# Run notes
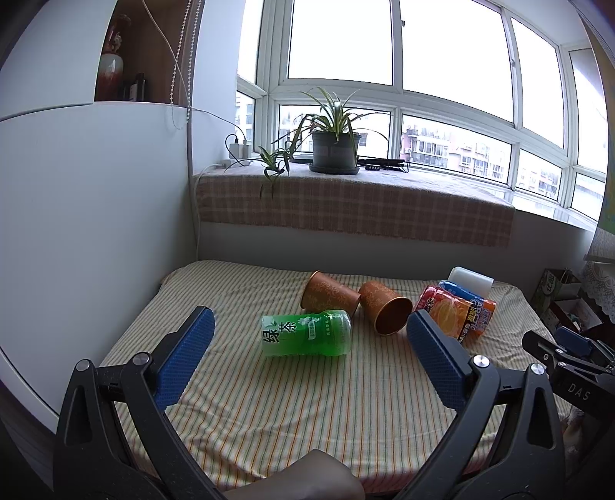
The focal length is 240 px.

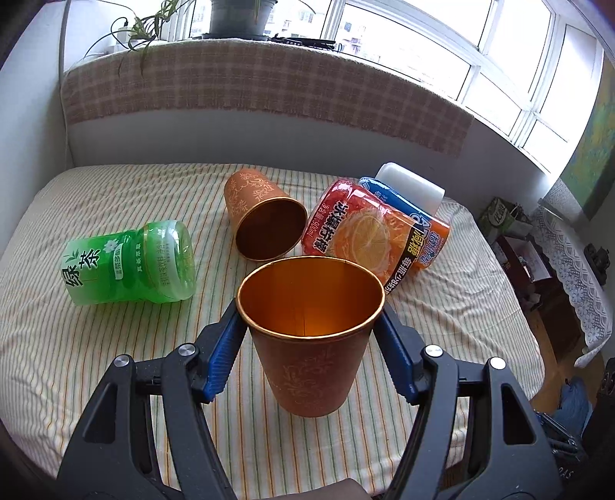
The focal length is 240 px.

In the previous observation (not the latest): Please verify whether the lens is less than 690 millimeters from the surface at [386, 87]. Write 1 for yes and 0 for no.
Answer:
0
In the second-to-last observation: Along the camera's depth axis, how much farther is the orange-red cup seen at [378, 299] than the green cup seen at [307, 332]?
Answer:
62 millimeters
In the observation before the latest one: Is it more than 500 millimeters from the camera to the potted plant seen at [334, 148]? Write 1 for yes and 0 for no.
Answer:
1
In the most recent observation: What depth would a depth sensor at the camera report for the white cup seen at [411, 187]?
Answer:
283 millimeters
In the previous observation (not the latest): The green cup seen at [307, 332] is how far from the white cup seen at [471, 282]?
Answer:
330 millimeters
